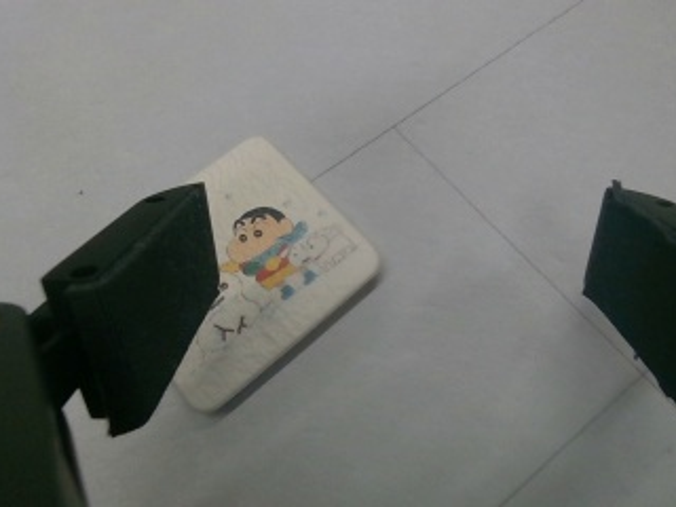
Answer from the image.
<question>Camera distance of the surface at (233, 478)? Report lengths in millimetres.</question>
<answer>106 mm</answer>
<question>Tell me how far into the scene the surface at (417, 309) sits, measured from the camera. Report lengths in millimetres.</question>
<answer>114 mm</answer>
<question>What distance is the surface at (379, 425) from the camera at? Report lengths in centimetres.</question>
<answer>10.5 cm</answer>
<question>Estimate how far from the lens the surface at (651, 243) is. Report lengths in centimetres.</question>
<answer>6.1 cm</answer>
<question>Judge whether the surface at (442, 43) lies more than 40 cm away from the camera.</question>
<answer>nope</answer>
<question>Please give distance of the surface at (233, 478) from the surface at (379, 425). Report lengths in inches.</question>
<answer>1.4 in</answer>
